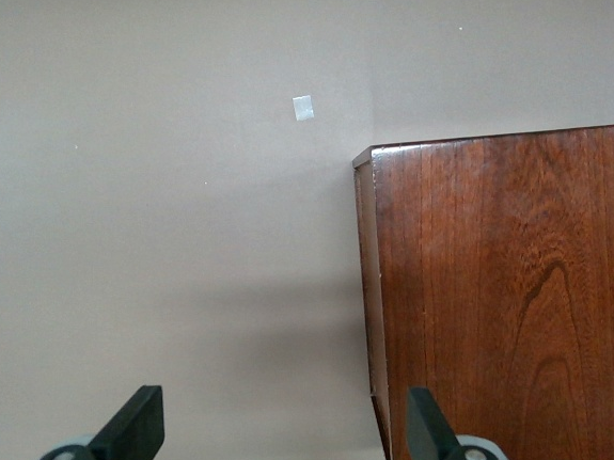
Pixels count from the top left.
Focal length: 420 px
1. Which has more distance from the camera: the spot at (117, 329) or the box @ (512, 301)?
The spot at (117, 329) is further away.
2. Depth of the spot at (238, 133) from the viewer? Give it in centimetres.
55.9 centimetres from the camera.
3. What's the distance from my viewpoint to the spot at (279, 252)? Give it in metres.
That's 0.575 metres.
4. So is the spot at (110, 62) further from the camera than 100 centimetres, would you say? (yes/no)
no
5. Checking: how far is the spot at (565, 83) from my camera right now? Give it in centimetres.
Approximately 54.3 centimetres.
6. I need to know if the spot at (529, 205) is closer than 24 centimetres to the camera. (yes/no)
no
